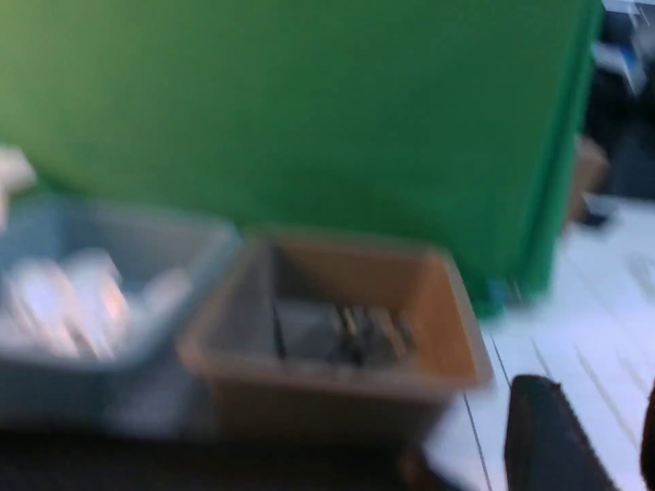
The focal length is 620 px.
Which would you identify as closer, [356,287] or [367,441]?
[367,441]

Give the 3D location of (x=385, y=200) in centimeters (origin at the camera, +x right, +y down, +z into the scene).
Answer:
(6.4, -5.0, 68.1)

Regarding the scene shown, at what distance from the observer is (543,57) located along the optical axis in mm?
620

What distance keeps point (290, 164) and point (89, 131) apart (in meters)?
0.216

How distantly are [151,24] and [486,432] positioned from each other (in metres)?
0.520

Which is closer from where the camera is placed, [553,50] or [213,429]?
[213,429]

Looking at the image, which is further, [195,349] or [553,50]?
[553,50]

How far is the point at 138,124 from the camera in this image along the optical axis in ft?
2.244

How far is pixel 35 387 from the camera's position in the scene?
17.44 inches

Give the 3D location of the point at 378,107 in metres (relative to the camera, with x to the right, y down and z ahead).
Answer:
(0.054, -0.146, 0.652)

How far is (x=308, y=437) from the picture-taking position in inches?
18.50

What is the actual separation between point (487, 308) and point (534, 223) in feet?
0.371

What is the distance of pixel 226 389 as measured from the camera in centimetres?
42.9

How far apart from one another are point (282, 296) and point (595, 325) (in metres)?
0.417

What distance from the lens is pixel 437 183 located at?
2.199 ft

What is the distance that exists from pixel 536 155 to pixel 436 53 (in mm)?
152

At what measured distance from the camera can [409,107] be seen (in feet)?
2.129

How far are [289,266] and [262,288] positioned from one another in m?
0.062

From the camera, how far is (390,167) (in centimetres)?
67.0

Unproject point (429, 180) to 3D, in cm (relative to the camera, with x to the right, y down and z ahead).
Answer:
(11.1, -7.1, 67.0)

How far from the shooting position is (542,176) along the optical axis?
26.31 inches
